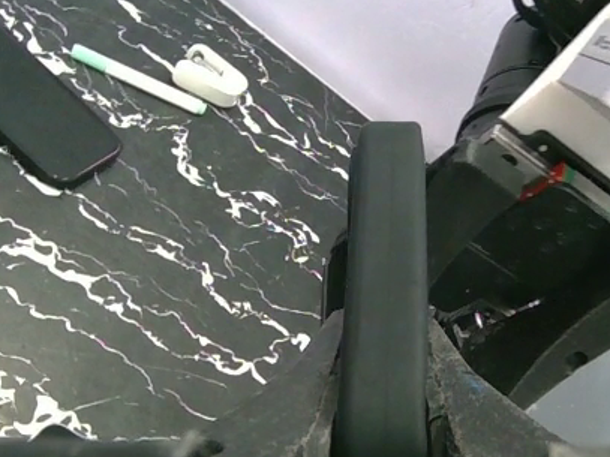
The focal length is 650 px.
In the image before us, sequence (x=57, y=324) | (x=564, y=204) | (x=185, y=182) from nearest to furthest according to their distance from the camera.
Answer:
(x=564, y=204) < (x=57, y=324) < (x=185, y=182)

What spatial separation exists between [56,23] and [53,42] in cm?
2.7

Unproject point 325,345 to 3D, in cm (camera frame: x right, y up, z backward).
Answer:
(0.4, -2.1, -11.7)

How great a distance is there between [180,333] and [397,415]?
438mm

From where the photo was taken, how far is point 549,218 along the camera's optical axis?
0.202 m

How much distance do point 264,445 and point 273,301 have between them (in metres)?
0.498

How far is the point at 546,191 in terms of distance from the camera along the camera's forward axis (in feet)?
0.632

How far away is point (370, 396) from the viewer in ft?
0.293

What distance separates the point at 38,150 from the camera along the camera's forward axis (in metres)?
0.521

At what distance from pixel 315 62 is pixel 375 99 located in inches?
3.36

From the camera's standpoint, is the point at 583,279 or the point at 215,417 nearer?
the point at 583,279

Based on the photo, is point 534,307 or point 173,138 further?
point 173,138

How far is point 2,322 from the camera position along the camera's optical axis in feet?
1.468

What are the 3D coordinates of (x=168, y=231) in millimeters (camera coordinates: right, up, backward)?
(-110, -3, -554)

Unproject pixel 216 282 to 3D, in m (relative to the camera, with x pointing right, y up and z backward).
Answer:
(-0.071, -0.045, -0.550)

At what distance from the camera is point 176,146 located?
608 mm

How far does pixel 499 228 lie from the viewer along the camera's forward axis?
214mm

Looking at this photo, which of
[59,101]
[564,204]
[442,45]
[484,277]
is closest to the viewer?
[564,204]

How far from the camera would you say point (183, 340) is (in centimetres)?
50.7

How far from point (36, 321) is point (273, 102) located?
1.164ft

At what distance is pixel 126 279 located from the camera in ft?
1.676

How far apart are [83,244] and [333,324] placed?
0.414m

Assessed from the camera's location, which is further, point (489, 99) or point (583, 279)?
point (489, 99)
